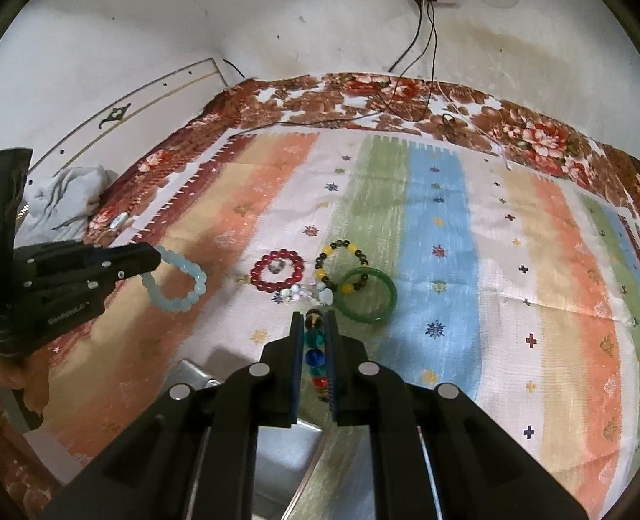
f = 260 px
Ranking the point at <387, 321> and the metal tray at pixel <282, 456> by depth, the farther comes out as the point at <387, 321>.
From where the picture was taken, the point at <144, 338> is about 27.2 cm away.
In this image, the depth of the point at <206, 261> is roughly 36.0 cm.
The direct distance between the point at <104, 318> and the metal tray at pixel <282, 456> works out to 34.2 cm.
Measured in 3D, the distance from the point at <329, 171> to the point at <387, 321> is 32.6 cm.
